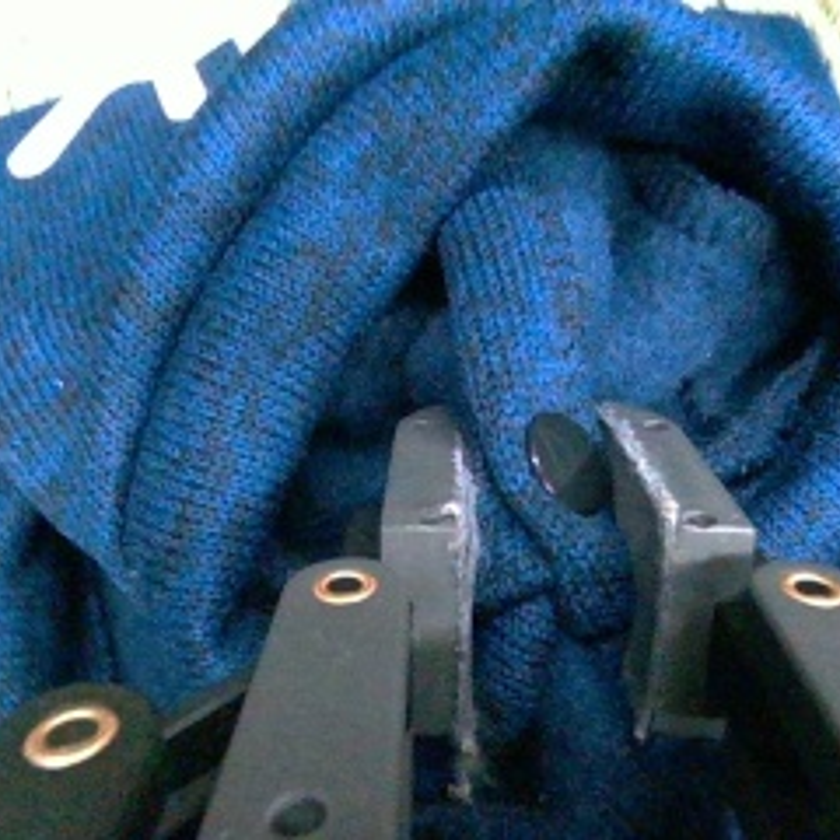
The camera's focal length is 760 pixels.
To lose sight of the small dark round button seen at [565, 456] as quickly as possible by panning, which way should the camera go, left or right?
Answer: left
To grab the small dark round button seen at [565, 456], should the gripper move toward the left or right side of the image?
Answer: right
